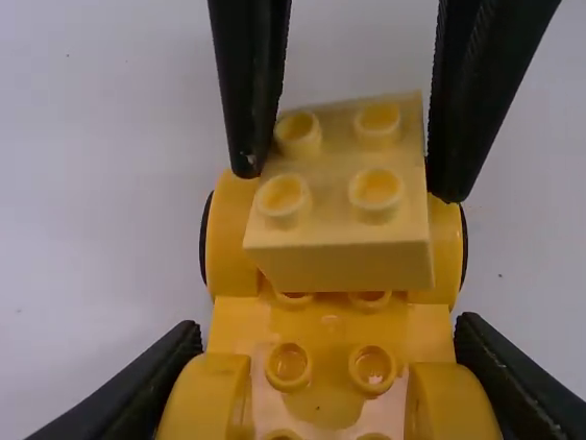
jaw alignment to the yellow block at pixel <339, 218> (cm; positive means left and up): (-0.2, +3.7)
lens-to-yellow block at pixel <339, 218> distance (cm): 7.2
